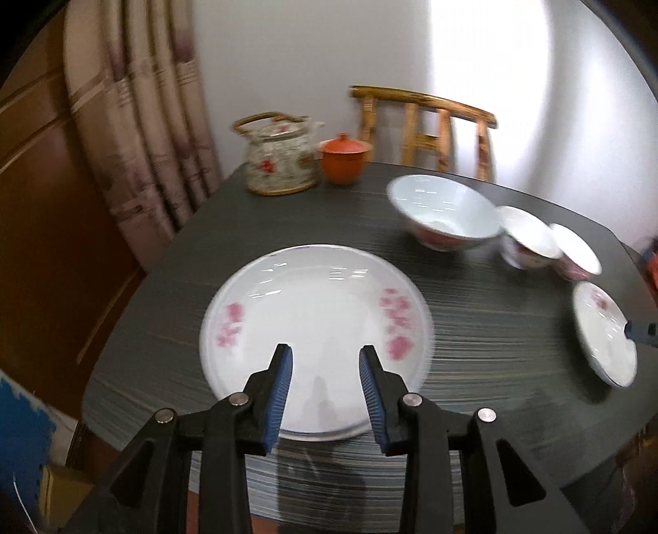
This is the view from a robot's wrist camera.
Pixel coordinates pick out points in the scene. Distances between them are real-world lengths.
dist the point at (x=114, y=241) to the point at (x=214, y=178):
0.418 m.
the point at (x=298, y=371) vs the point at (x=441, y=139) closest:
The point at (x=298, y=371).
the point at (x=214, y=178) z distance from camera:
0.790 m.
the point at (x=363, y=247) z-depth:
0.304 m.
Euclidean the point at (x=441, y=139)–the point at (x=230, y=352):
0.669 m.
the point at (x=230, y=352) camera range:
0.183 m.
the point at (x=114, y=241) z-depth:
0.604 m.
